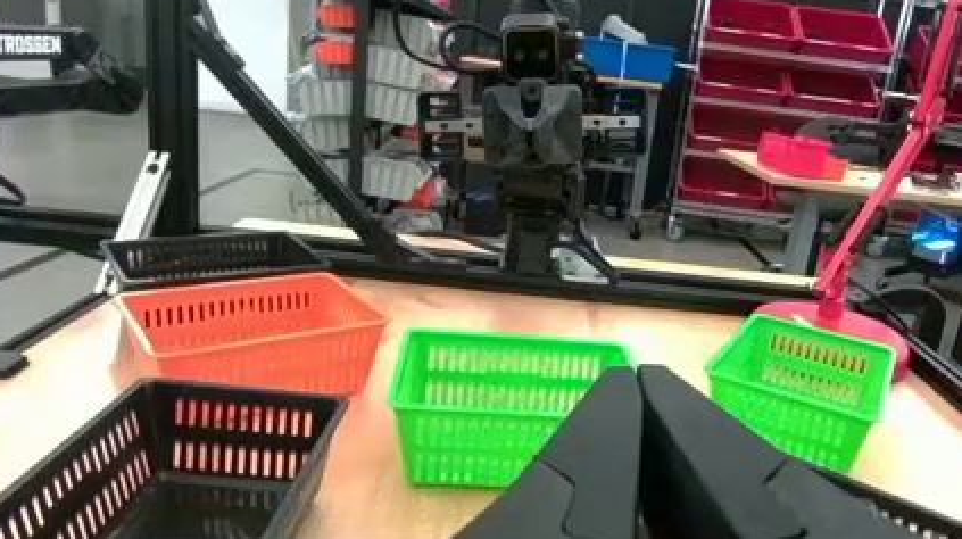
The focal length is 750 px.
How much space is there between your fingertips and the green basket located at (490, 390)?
15.5 in
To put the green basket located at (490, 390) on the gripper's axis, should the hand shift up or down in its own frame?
down
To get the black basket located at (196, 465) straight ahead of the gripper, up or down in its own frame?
down
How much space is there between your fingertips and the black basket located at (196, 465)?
14.0 in
